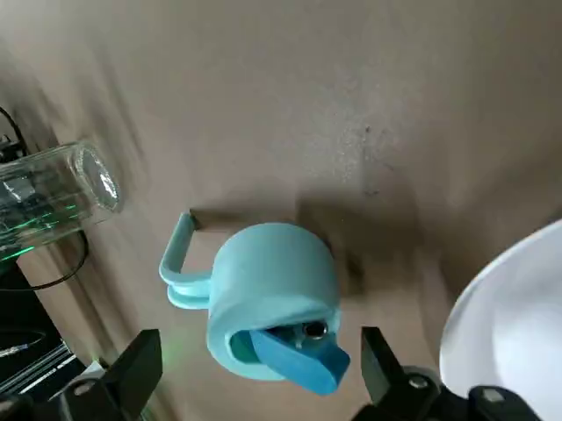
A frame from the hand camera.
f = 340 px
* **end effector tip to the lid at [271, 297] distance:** 29 millimeters
